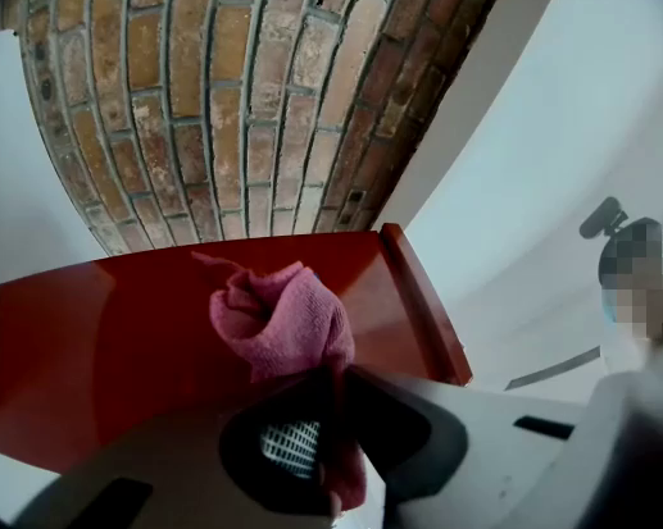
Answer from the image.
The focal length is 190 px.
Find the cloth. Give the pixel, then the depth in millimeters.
(286,322), 100 mm
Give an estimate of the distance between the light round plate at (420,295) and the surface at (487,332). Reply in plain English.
I can't find the light round plate in this picture.
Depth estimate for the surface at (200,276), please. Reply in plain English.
About 141 mm.
